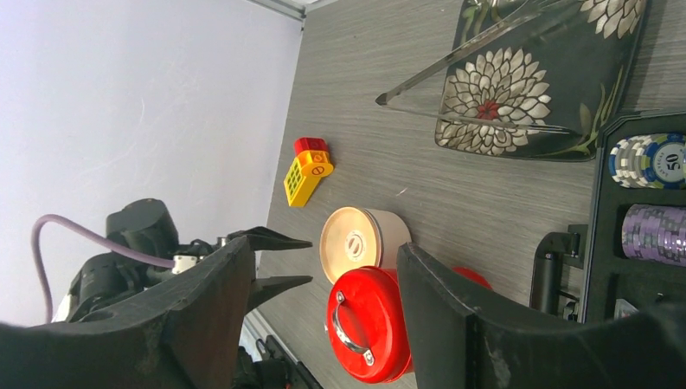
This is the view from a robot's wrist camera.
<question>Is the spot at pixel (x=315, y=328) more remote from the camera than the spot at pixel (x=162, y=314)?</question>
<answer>yes</answer>
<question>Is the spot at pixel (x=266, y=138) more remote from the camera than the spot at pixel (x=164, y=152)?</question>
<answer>yes</answer>
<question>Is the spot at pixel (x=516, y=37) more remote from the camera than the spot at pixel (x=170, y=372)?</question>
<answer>yes</answer>
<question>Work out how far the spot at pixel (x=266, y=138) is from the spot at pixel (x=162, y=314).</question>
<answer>90.6 cm</answer>
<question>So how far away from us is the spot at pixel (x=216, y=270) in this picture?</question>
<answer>10.5 cm</answer>
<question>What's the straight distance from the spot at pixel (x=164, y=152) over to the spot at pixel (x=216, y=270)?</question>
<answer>81.5 cm</answer>
